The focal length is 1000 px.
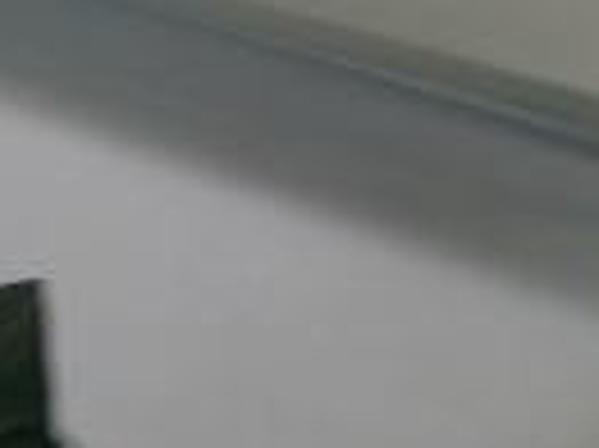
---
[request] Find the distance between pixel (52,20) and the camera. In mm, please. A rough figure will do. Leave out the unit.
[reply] 298
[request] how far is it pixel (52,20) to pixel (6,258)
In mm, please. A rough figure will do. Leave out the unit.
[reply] 90
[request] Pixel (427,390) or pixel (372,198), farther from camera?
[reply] pixel (372,198)
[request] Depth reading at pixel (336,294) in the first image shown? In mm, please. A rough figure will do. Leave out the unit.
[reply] 216
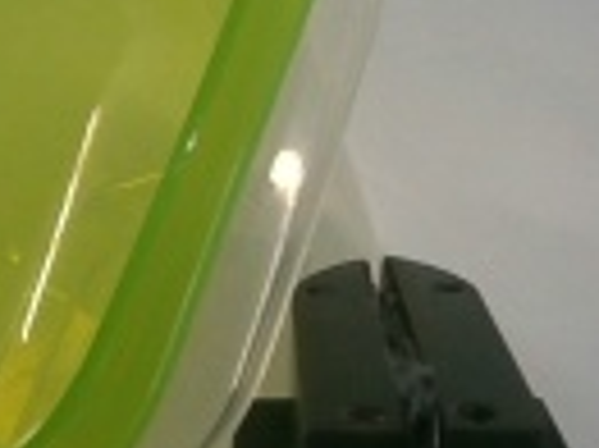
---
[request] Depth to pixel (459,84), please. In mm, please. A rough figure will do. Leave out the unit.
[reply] 158
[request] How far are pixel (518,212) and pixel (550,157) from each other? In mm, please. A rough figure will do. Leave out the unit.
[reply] 10
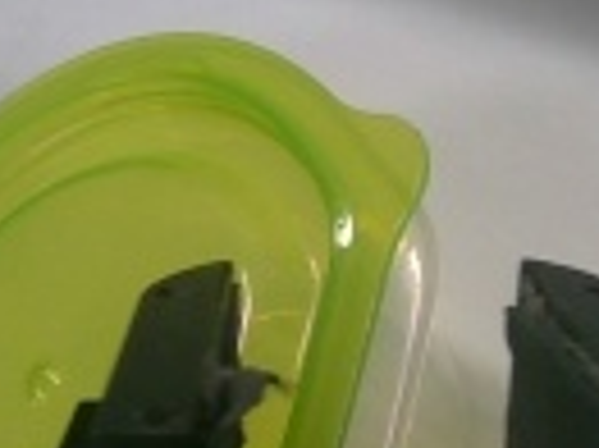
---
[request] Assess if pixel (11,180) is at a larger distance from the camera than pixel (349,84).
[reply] No.
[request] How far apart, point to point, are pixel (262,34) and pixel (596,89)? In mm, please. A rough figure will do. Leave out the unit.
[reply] 87
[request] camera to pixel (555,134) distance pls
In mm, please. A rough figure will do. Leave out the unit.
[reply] 177
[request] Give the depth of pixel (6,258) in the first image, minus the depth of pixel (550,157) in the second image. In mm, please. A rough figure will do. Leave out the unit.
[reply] 94
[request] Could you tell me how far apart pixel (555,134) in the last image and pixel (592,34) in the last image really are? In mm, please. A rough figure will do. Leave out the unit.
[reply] 21
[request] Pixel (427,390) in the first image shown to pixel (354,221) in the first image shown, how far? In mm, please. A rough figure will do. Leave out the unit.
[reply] 48
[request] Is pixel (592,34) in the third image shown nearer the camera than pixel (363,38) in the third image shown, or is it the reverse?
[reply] pixel (592,34) in the third image shown
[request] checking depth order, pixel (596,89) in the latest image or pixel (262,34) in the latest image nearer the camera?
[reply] pixel (596,89) in the latest image
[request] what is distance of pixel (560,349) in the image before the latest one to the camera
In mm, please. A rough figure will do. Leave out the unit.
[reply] 131
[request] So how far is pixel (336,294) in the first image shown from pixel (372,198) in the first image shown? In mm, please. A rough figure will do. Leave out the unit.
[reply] 28
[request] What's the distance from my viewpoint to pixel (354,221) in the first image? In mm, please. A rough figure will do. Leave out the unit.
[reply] 228
